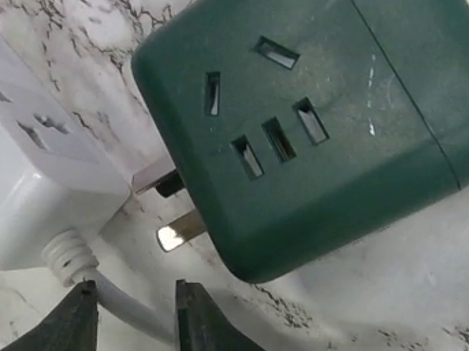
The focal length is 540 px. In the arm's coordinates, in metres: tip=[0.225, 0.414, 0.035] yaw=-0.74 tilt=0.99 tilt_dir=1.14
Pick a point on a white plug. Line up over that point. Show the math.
White plug: pixel (12, 174)
Going straight down, the gripper lands at: (173, 291)
Gap right in the image ≈ -0.019 m
Gap up in the image ≈ 0.031 m
Image right, in the arm's axes = (cos(yaw), sin(yaw)) = (cos(-0.74), sin(-0.74)) = (0.738, -0.674)
Image up, in the arm's axes = (-sin(yaw), cos(yaw)) = (0.674, 0.738)
Move = gap right × image right + gap up × image up = -0.019 × (0.738, -0.674) + 0.031 × (0.674, 0.738) = (0.007, 0.036) m
Goal = tip + move = (0.225, 0.414) + (0.007, 0.036) = (0.232, 0.450) m
Length of the move = √(0.007² + 0.036²) = 0.037 m
Lined up before the move (within 0.02 m)? 0.037 ≥ 0.02, so no
